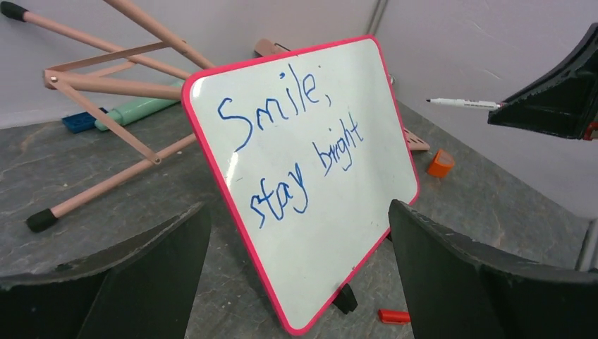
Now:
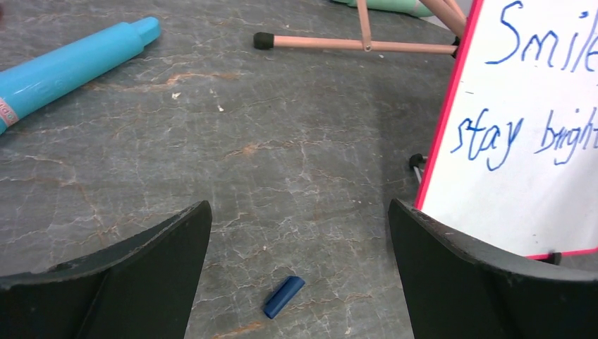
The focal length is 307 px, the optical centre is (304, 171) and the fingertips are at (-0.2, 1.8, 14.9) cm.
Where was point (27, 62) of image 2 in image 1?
out of view
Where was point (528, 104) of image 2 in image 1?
[292, 151]
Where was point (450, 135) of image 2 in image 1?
[249, 217]
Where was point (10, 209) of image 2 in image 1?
out of view
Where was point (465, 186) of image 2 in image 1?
[292, 239]
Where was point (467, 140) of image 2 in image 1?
[266, 209]
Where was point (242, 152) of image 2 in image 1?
out of view
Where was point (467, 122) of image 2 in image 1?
[255, 198]
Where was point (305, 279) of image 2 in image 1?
out of view
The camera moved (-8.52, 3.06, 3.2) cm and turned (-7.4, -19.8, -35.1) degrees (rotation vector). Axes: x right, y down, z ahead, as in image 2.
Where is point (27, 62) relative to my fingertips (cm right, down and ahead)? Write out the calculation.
Same point in image 1: out of view, so can't triangulate
Depth ≈ 24.8 cm
Right of the camera ≈ -22.6 cm
Down from the camera ≈ -8.9 cm
Offset = (right, down, depth) − fingertips = (-22.6, -8.9, 24.8) − (-0.2, 1.8, 14.9) = (-22.4, -10.7, 9.9) cm
Between the fingers? no
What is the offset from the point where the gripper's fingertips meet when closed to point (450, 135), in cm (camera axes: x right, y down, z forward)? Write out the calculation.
Same point in image 1: (249, 217)
Lens distortion: small
With the camera's turn undone = (249, 217) rotated by (7.4, 19.8, 35.1) degrees = (345, 171)
Disparity in x = 345 − 450 = -105 px
Pixels from centre = 345 − 304 = 41 px
Depth = (focal length × move right − pixels from centre × move ahead) / disparity = (307 × (-8.52) − 41 × 3.2) / (-105) = (-2615.64 − 131.2) / (-105) = -2746.84 / (-105) = 26.2 cm
Right of the camera = (x − centre x) × depth / focal length = (450 − 304) × 26.2 / 307 = 12.5 cm
Down from the camera = (y − centre y) × depth / focal length = (135 − 171) × 26.2 / 307 = -3.1 cm
Offset = (right, down, depth) − fingertips = (12.5, -3.1, 26.2) − (-0.2, 1.8, 14.9) = (12.7, -4.9, 11.3) cm
Between the fingers? no
